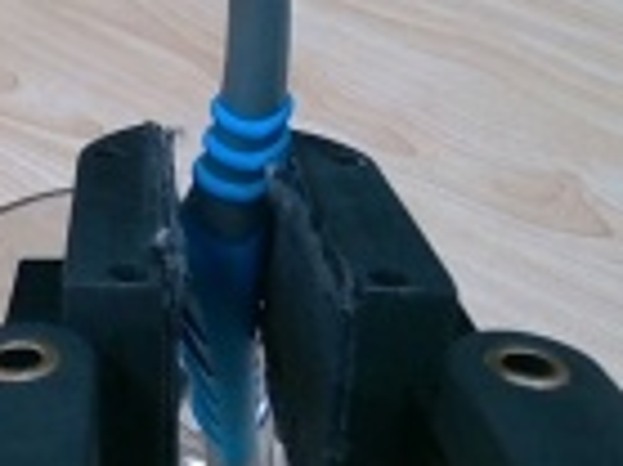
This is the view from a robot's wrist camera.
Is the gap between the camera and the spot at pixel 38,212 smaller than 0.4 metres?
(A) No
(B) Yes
(B) Yes

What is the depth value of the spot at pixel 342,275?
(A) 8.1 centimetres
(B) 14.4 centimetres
(A) 8.1 centimetres

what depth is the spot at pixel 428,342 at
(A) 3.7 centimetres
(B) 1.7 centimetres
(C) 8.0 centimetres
(C) 8.0 centimetres

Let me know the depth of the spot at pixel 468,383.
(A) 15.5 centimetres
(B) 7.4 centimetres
(B) 7.4 centimetres

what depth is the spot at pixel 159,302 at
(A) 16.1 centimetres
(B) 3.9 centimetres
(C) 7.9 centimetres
(C) 7.9 centimetres

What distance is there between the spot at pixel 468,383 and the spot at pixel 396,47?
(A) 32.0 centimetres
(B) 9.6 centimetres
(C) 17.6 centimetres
(A) 32.0 centimetres

